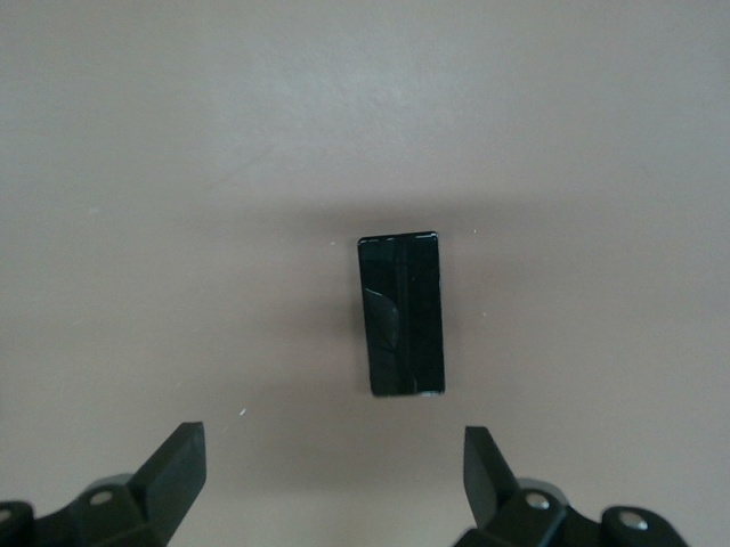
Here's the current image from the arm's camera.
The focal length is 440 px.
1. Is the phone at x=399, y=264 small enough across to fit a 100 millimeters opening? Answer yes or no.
Yes
